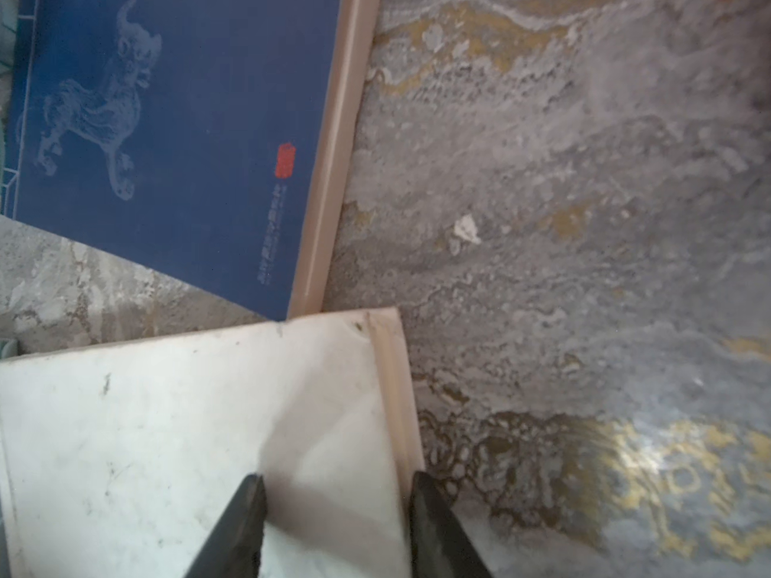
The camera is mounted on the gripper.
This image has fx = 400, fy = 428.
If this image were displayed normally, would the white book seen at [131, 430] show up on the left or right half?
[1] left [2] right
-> 1
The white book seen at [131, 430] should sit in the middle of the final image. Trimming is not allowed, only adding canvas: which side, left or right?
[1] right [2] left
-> 2
